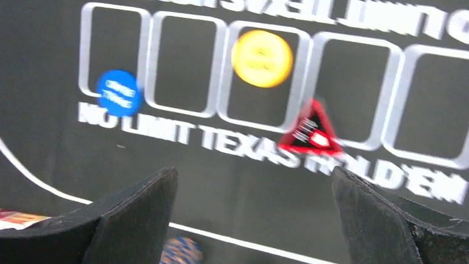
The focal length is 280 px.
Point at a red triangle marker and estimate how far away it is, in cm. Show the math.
Pixel: (310, 139)
Edge pixels: (296, 123), (338, 154)
Span in the image = √((338 − 296)² + (154 − 123)²) = 52 px
Real span ≈ 4.8 cm
Distance from the camera = focal length × real span ÷ span in the image = 280 × 4.8 ÷ 52 = 25.8 cm
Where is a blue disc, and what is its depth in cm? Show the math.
Pixel: (121, 95)
Edge pixels: (116, 70), (122, 116)
Span in the image = √((122 − 116)² + (116 − 70)²) = 46 px
Real span ≈ 4.7 cm
Distance from the camera = focal length × real span ÷ span in the image = 280 × 4.7 ÷ 46 = 28.6 cm
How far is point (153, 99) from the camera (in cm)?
28.2
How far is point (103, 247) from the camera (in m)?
0.078
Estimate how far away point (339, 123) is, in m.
0.252
